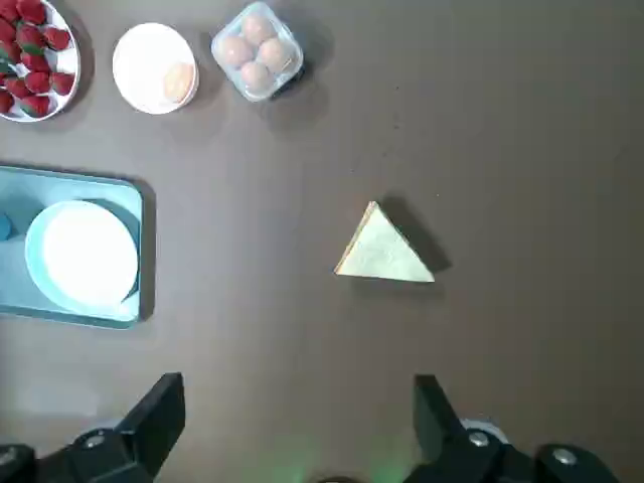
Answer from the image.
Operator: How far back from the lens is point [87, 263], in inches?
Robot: 24.7 inches
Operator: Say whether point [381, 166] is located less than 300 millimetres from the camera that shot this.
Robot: nope
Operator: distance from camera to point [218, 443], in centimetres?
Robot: 69.9 centimetres
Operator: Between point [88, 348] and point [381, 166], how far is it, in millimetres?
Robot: 593 millimetres
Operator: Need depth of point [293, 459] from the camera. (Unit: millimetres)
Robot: 696 millimetres
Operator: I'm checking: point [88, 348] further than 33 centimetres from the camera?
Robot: yep
